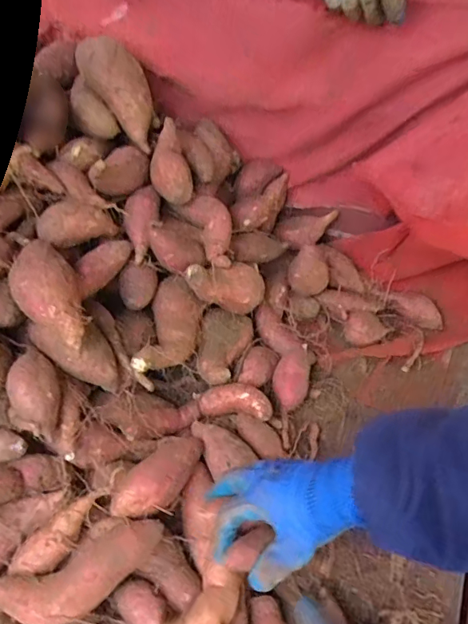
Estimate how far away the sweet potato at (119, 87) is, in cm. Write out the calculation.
Edge pixels: (75, 54), (150, 149)
True span ≈ 16.4 cm
Span in pixels = √((150 - 75)² + (149 - 54)²) = 121 px
Focal length ≈ 470 px
Distance = focal length · true span / span in pixels = 470 · 16.4 / 121 = 63.7 cm
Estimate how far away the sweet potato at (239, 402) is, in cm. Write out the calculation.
Edge pixels: (197, 399), (271, 405)
True span ≈ 9.6 cm
Span in pixels = √((271 - 197)² + (405 - 399)²) = 74 px
Distance = focal length · true span / span in pixels = 470 · 9.6 / 74 = 61.0 cm
